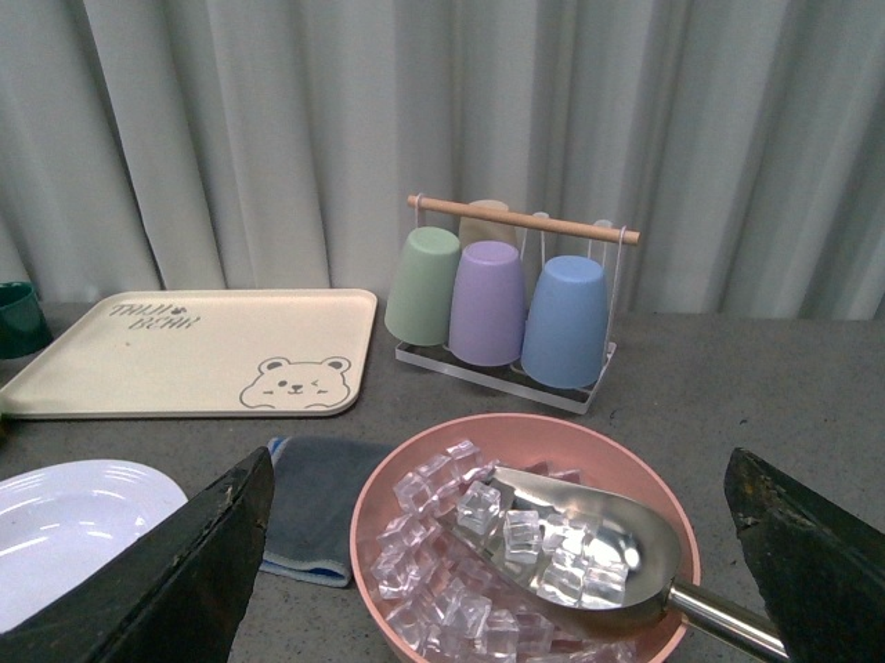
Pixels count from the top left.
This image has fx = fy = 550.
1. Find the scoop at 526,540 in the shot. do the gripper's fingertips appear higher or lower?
higher
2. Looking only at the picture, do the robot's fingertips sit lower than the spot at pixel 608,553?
no
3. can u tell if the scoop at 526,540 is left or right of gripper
right
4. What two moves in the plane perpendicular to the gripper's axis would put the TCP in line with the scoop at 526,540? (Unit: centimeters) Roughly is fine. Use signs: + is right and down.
(4, 20)
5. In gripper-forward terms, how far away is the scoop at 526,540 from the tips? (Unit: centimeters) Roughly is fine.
15
